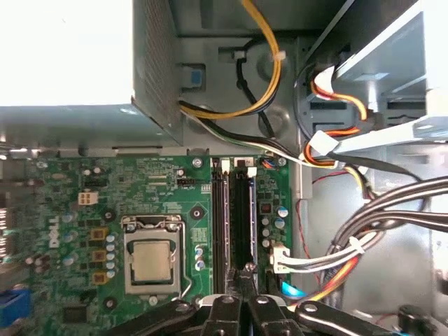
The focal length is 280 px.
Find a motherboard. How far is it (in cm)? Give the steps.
Position in the image: (128, 234)
Edges: (22, 248), (291, 240)
Size in the image = √((291 − 22)² + (248 − 240)²) = 269 px
Actual size ≈ 22.9 cm
Depth = focal length × actual size ÷ size in the image = 280 × 22.9 ÷ 269 = 23.8 cm
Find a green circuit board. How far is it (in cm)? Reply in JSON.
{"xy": [138, 185], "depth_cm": 23.8}
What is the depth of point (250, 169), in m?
0.221
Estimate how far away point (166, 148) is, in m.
0.245
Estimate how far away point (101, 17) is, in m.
0.096
